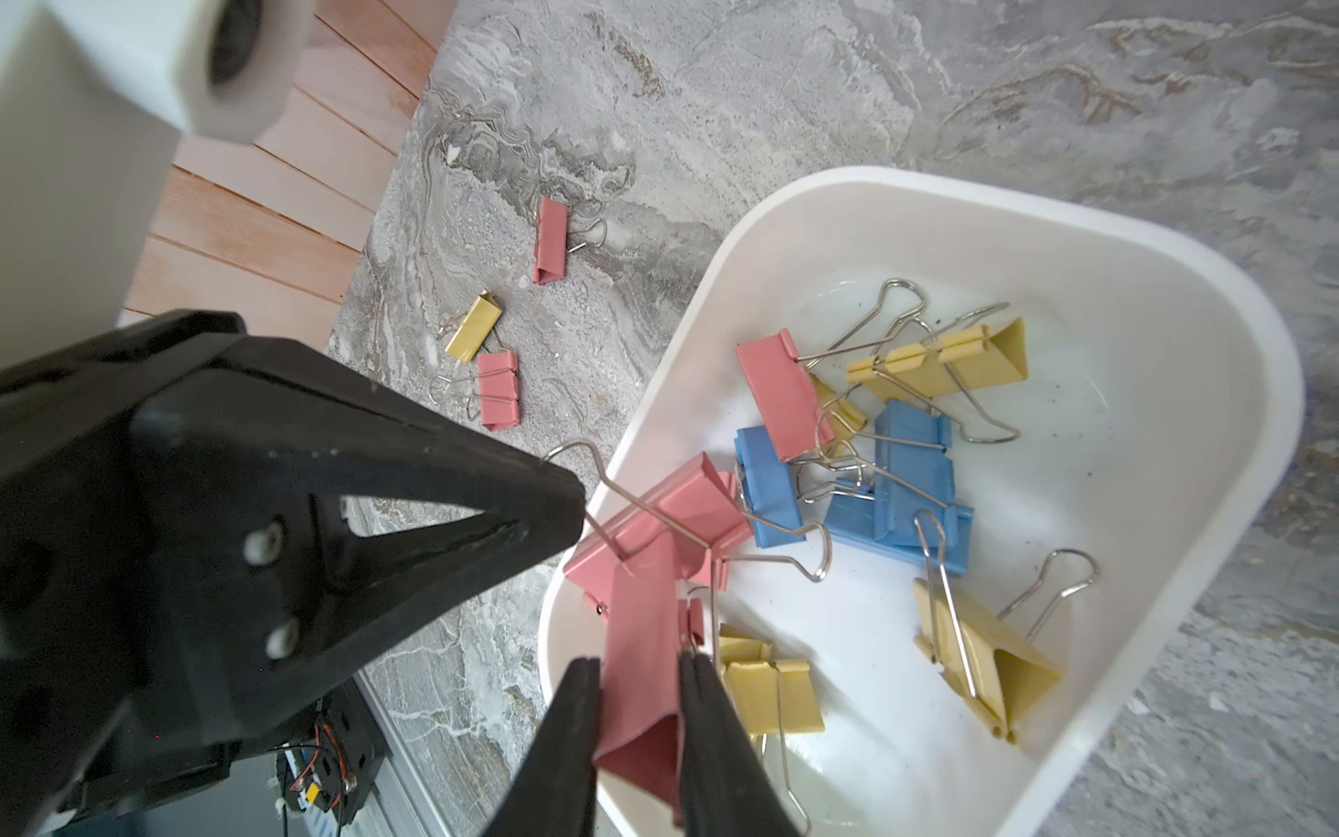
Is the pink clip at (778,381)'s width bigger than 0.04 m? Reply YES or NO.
NO
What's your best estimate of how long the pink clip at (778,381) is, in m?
Estimated 0.050 m.
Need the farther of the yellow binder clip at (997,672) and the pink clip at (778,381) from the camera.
The pink clip is further.
